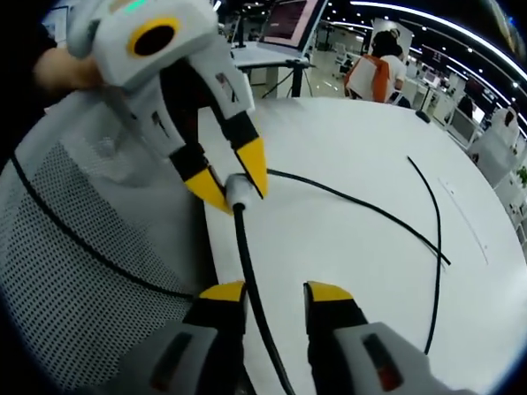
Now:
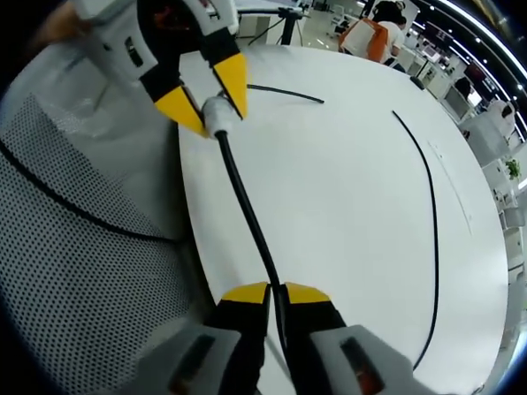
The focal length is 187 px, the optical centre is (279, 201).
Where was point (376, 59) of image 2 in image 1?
[381, 97]
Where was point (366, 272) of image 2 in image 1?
[381, 318]
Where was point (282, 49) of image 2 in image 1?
[293, 103]
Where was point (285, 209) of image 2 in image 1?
[303, 266]
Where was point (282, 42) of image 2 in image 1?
[292, 95]
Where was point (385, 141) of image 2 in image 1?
[397, 188]
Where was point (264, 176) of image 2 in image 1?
[284, 235]
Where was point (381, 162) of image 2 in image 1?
[394, 210]
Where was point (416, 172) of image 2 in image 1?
[426, 213]
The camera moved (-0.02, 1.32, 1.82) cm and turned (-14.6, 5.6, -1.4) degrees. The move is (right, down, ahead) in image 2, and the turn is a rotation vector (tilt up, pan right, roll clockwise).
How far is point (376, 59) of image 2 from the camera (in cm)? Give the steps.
Same point in image 1: (381, 97)
Lens distortion: too large to triangulate
Depth by eye ≈ 161.3 cm
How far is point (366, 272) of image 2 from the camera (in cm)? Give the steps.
Same point in image 1: (381, 318)
Lens distortion: too large to triangulate
Depth by eye ≈ 20.1 cm
